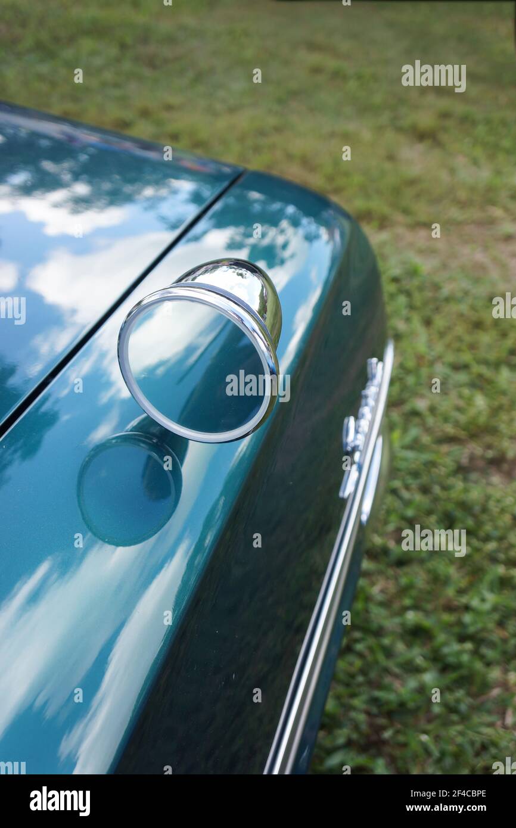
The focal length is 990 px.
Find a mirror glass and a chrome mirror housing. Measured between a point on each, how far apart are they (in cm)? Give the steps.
Mirror glass: at (195, 367), depth ~ 75.3 cm
Chrome mirror housing: at (205, 352), depth ~ 76.4 cm
Gap in the image plane ~ 1.4 cm
Depth gap = 76.4 - 75.3 = 1.1 cm
Total distance = sqrt(gap in the image plane**2 + depth gap**2) = sqrt(1.4**2 + 1.1**2) = 1.8 cm
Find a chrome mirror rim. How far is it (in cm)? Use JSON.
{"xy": [232, 314], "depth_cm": 65.5}
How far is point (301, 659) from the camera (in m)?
0.86
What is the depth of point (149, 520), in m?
0.68
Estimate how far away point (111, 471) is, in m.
0.69
